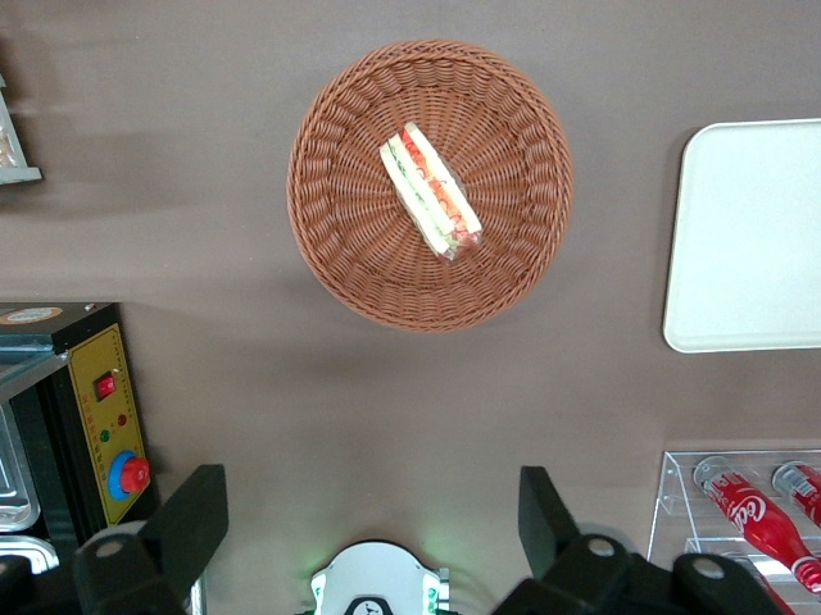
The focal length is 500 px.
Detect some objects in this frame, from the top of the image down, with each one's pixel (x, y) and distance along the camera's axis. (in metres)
1. round brown wicker basket: [507, 144]; 0.533 m
2. wrapped sandwich: [430, 194]; 0.470 m
3. white rectangular tray: [745, 273]; 0.586 m
4. black and yellow machine: [75, 465]; 0.529 m
5. clear plastic bin: [686, 520]; 0.698 m
6. red cola bottle: [761, 522]; 0.559 m

